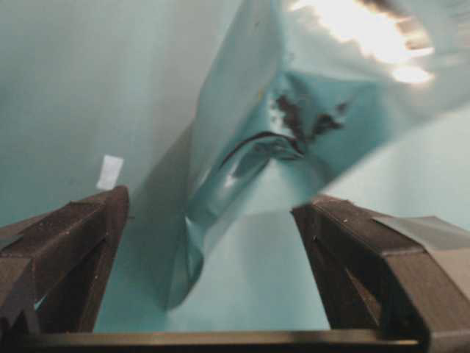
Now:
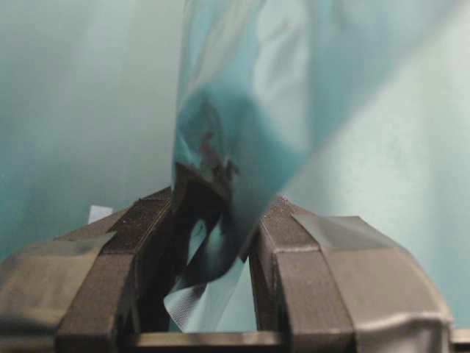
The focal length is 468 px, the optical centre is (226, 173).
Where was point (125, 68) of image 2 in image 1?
[157, 60]
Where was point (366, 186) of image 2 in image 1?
[352, 180]
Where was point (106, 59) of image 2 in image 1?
[141, 51]
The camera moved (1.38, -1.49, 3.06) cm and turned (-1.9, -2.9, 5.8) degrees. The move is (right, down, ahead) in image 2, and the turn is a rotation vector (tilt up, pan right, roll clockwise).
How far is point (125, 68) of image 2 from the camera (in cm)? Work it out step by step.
Match in image 1: (157, 60)
Lens distortion: small
Without the rotation = (157, 60) rotated by (1.9, 2.9, -5.8) degrees = (169, 51)
Shift in x = 169 - 125 = 44 px
Pixels from centre = 169 - 226 = -57 px
Depth = (focal length × move right - pixels from centre × move ahead) / shift = (468 × 1.38 - (-57) × 3.06) / 44 = (645.84 - (-174.42)) / 44 = 820.26 / 44 = 18.6 cm
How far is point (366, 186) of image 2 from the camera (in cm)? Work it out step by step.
Match in image 1: (352, 180)
Lens distortion: small
Without the rotation = (352, 180) rotated by (1.9, 2.9, -5.8) degrees = (377, 150)
Shift in y = 150 - 186 = -36 px
Pixels from centre = 150 - 173 = -23 px
Depth = (focal length × move down - pixels from centre × move ahead) / shift = (468 × (-1.49) - (-23) × 3.06) / (-36) = (-697.32 - (-70.38)) / (-36) = -626.94 / (-36) = 17.4 cm
